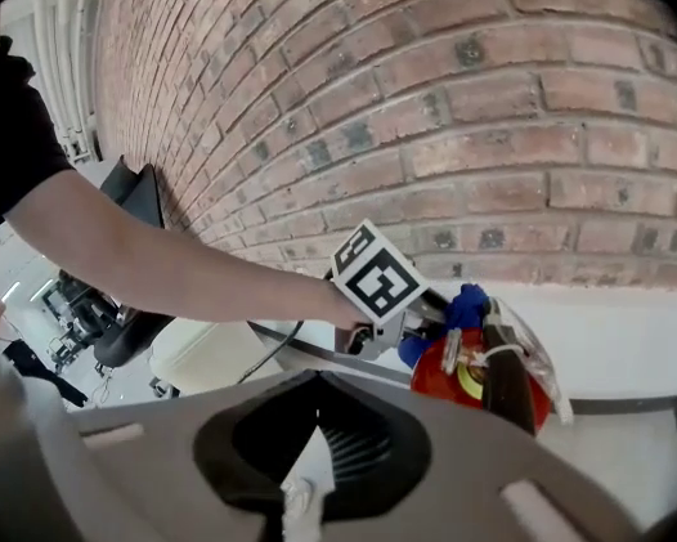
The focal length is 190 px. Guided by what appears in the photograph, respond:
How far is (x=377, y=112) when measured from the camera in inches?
8.99

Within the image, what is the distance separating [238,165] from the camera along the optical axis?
0.41 metres

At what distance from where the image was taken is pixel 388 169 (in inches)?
10.79

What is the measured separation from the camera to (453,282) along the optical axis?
1.074 feet

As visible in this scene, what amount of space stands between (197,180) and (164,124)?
10.91 inches

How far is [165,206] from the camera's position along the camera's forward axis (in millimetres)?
863

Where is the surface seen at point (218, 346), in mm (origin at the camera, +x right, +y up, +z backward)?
(-294, -188, -406)

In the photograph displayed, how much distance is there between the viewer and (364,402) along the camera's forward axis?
0.237ft

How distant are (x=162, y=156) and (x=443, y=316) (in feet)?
3.53

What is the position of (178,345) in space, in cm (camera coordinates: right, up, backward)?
(-36.8, -17.4, -34.6)

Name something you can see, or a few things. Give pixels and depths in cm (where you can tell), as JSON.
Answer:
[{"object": "extinguisher", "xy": [485, 394]}, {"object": "cloth", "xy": [462, 307], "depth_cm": 22.7}]

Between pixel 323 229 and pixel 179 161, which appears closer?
pixel 323 229

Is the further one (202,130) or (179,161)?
(179,161)

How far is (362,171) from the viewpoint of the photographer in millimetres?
295

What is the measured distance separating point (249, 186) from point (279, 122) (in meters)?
0.19

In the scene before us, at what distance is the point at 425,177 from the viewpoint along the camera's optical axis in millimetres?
255

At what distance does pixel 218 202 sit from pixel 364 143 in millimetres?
523

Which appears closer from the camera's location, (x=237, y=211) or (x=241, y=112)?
(x=241, y=112)
